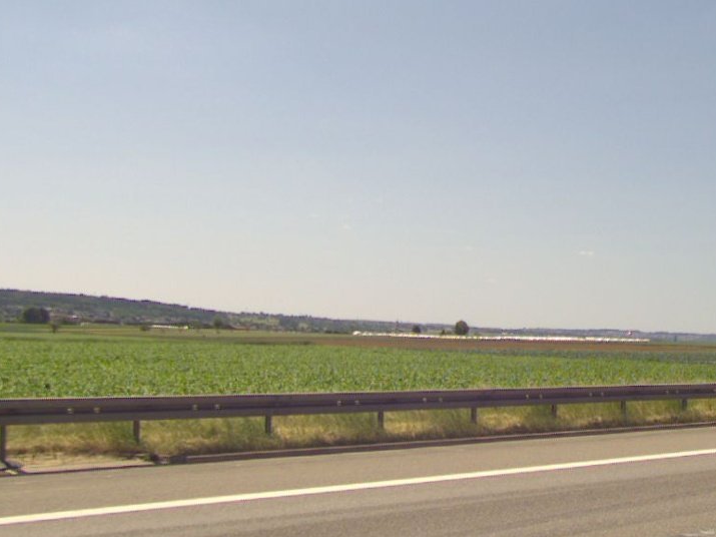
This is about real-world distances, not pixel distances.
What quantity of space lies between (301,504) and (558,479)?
11.0 ft

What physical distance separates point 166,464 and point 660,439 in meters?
8.29

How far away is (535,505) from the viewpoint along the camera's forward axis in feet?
30.2

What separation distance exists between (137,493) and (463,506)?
3318mm

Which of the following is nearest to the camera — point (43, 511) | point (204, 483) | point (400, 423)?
point (43, 511)

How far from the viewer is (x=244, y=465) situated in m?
12.5

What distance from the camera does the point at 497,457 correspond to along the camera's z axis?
13442 mm

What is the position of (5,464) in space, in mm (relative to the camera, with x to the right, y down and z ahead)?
(-4206, 2268, 12132)

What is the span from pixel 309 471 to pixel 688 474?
14.9 ft

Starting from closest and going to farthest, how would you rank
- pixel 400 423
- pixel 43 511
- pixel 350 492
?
1. pixel 43 511
2. pixel 350 492
3. pixel 400 423

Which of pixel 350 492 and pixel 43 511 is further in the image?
pixel 350 492

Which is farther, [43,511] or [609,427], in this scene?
[609,427]

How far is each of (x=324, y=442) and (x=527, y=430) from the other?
4.06 m

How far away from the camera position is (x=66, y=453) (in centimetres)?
1289

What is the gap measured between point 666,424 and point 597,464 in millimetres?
6419

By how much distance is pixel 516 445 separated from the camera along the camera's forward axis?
15.0 metres

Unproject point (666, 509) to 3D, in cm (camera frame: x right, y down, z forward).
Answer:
(288, 215, 896)

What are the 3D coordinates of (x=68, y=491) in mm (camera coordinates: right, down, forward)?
(-2915, 2184, 10194)

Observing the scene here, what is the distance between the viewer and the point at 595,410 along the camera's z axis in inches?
734

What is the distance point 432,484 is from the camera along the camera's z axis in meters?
10.7

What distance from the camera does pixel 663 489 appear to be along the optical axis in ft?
33.8

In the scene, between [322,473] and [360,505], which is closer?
[360,505]

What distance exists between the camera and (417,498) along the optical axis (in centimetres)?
972
